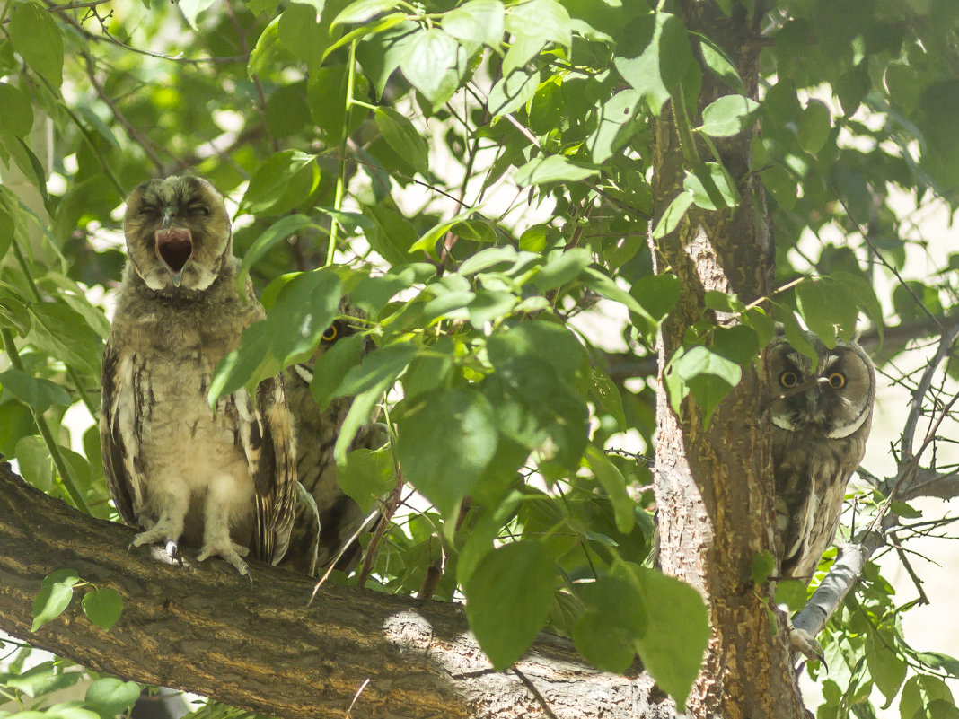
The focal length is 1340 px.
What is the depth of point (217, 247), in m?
1.04
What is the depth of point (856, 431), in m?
1.19
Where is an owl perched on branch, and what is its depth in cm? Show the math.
Location: (171, 386)
Edges: (160, 179), (241, 574)
Size in pixels = sqrt((241 - 160)**2 + (574 - 179)**2) = 403 px
Real size ~ 31.3 cm
Distance = focal length * real size / size in pixels = 1340 * 31.3 / 403 = 104.1 cm
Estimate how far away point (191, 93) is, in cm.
145.0
